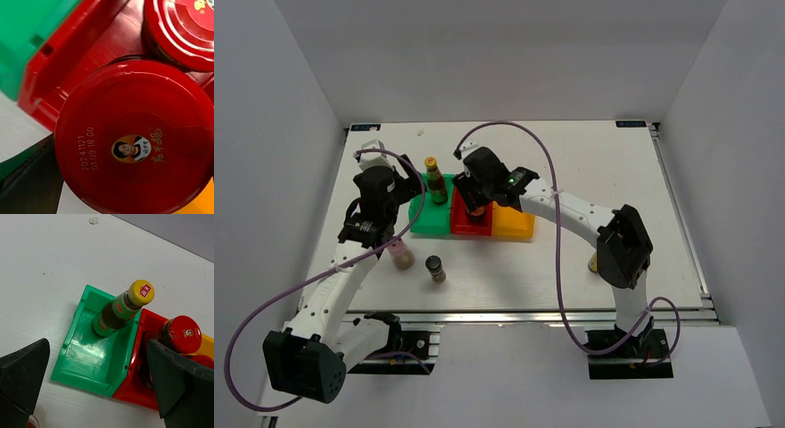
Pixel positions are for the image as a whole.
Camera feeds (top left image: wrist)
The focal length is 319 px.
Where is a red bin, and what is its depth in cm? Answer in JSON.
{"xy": [53, 74], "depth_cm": 23.5}
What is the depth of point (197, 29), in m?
0.149
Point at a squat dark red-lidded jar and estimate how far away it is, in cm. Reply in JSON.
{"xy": [135, 139], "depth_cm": 12.1}
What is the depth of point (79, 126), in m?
0.118
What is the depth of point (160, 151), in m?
0.123
